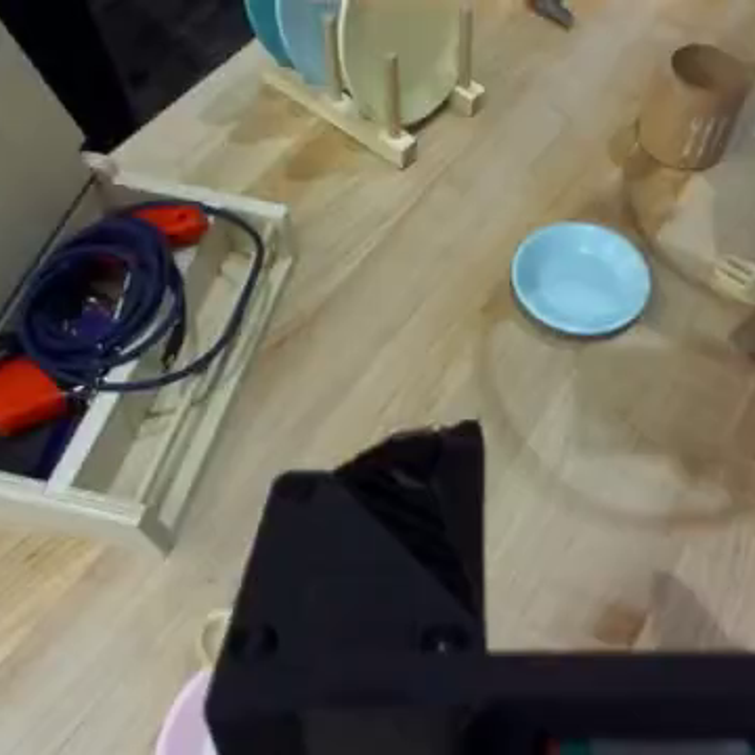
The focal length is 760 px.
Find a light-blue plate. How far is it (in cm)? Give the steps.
Location: (581, 279)
Edge pixels: (510, 279), (651, 279)
Size in the image = 651 - 510 = 141 px
Actual size ≈ 8.1 cm
Depth = focal length * actual size / size in the image = 760 * 8.1 / 141 = 43.7 cm
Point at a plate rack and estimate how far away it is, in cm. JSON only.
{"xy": [372, 137], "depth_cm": 47.6}
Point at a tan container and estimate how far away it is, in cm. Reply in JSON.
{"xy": [697, 108], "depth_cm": 45.8}
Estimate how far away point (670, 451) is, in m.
0.393
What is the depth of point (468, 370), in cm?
41.0
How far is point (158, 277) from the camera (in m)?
0.361
